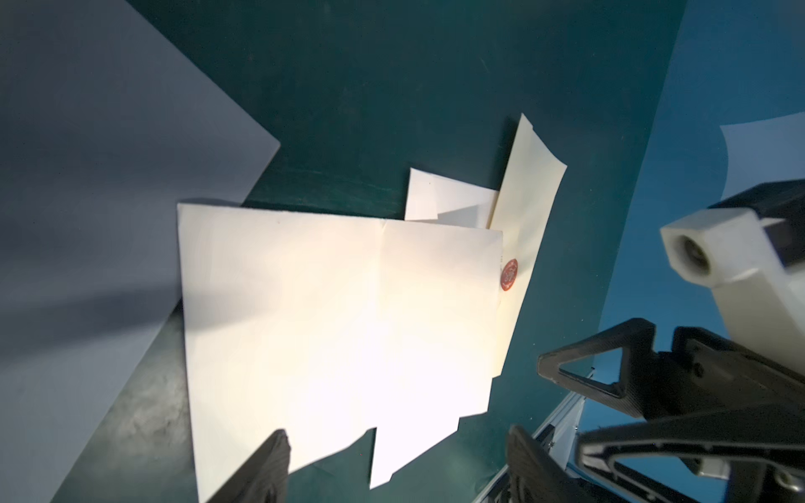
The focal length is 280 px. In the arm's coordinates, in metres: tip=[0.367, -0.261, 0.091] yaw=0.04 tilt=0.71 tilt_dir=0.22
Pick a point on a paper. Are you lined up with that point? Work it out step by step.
Paper: at (339, 313)
Spot straight below the gripper: (305, 331)
Error right in the image ≈ 0.020 m
Error up in the image ≈ 0.004 m
Image right, in the arm's axes = (cos(yaw), sin(yaw)) = (cos(0.04), sin(0.04)) = (0.999, 0.040)
Image up, in the arm's axes = (-sin(yaw), cos(yaw)) = (-0.040, 0.999)
Move = error right × image right + error up × image up = 0.020 × (0.999, 0.040) + 0.004 × (-0.040, 0.999) = (0.020, 0.005) m
New position = tip + move = (0.367, -0.261) + (0.020, 0.005) = (0.387, -0.256) m
Length of the move = √(0.020² + 0.005²) = 0.021 m
Lined up (within 0.02 m)? 0.021 ≥ 0.02, so no
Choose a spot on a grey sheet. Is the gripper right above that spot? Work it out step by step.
Grey sheet: at (124, 135)
Spot straight below the gripper: (305, 331)
Error right in the image ≈ -0.050 m
Error up in the image ≈ 0.088 m
Image right, in the arm's axes = (cos(yaw), sin(yaw)) = (cos(0.04), sin(0.04)) = (0.999, 0.040)
Image up, in the arm's axes = (-sin(yaw), cos(yaw)) = (-0.040, 0.999)
Move = error right × image right + error up × image up = -0.050 × (0.999, 0.040) + 0.088 × (-0.040, 0.999) = (-0.053, 0.086) m
New position = tip + move = (0.367, -0.261) + (-0.053, 0.086) = (0.314, -0.175) m
Length of the move = √((-0.053)² + 0.086²) = 0.101 m
Lined up (within 0.02 m)? 0.101 ≥ 0.02, so no
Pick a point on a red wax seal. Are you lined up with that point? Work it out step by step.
Red wax seal: at (510, 271)
Spot straight below the gripper: (305, 331)
Error right in the image ≈ 0.202 m
Error up in the image ≈ -0.015 m (as if seen from straight overhead; perspective puts the point's pixel above the landing spot)
Image right, in the arm's axes = (cos(yaw), sin(yaw)) = (cos(0.04), sin(0.04)) = (0.999, 0.040)
Image up, in the arm's axes = (-sin(yaw), cos(yaw)) = (-0.040, 0.999)
Move = error right × image right + error up × image up = 0.202 × (0.999, 0.040) + (-0.015) × (-0.040, 0.999) = (0.202, -0.007) m
New position = tip + move = (0.367, -0.261) + (0.202, -0.007) = (0.569, -0.268) m
Length of the move = √(0.202² + (-0.007)²) = 0.202 m
Lined up (within 0.02 m)? 0.202 ≥ 0.02, so no
